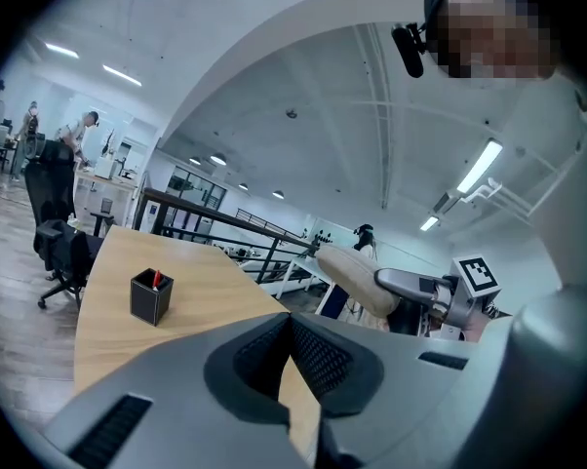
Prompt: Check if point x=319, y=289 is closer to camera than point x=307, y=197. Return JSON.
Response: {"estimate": true}

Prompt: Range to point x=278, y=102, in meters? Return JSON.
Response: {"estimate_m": 2.56}

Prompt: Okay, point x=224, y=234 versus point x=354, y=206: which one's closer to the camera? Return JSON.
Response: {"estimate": "point x=354, y=206"}

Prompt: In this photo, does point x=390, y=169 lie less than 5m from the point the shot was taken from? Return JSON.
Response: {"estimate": true}

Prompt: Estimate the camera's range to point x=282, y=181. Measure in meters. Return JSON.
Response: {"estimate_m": 6.63}

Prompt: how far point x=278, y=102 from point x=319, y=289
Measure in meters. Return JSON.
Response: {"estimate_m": 4.59}

